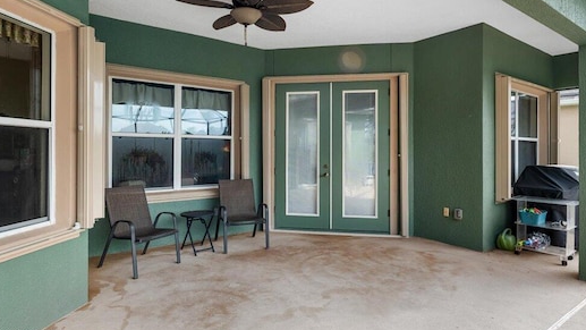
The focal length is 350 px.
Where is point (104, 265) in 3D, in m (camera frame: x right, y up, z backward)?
(-1.98, -1.06, -3.72)

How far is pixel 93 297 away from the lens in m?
2.93

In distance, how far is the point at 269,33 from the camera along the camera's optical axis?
458cm

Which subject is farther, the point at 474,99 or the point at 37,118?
the point at 474,99

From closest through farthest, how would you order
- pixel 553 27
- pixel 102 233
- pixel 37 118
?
pixel 37 118 → pixel 553 27 → pixel 102 233

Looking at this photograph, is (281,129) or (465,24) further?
(281,129)

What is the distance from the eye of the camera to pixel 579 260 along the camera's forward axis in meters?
3.43

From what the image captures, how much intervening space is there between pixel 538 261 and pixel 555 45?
119 inches

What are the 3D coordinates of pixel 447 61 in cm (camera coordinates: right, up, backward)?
(201, 135, -463)

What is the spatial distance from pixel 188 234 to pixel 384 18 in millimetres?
3515

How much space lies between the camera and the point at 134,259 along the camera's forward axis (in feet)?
10.9

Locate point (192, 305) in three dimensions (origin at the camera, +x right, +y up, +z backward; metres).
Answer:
(-0.79, -1.10, -2.81)

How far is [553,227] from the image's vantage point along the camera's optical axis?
13.5 ft

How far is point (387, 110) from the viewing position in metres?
5.12

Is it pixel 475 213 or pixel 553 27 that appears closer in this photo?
pixel 553 27

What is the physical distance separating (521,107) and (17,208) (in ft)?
19.2

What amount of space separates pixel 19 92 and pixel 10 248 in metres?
1.01

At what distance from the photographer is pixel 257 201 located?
5.41m

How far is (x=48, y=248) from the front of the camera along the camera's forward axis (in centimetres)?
244

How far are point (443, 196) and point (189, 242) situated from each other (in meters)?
3.40

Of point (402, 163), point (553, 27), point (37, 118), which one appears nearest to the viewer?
point (37, 118)

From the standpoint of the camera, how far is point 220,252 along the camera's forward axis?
4272 millimetres

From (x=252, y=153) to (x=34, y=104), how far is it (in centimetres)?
318
